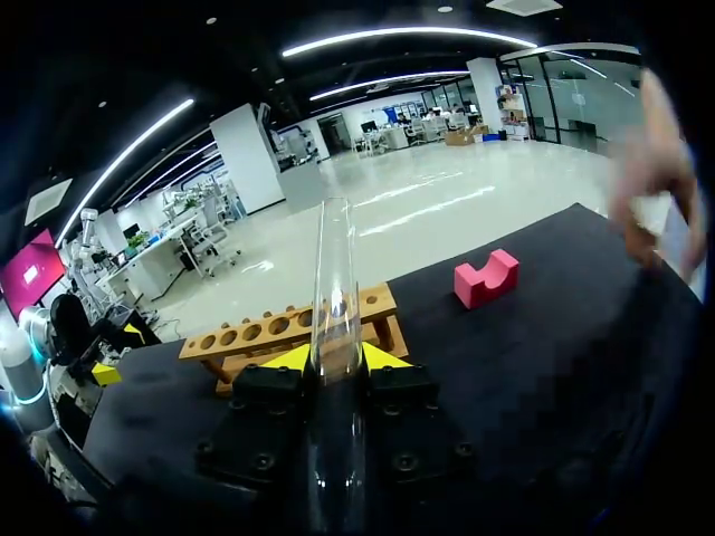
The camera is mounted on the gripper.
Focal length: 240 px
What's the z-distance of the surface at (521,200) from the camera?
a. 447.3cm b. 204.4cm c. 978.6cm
b. 204.4cm

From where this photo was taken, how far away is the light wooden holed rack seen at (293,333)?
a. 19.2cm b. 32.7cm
a. 19.2cm

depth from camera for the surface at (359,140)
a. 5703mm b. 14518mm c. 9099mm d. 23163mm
a. 5703mm

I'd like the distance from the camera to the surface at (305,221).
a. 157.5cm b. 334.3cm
b. 334.3cm

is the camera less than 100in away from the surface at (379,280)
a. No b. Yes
b. Yes

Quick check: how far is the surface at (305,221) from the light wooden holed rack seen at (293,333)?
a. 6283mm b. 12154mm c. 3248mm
c. 3248mm

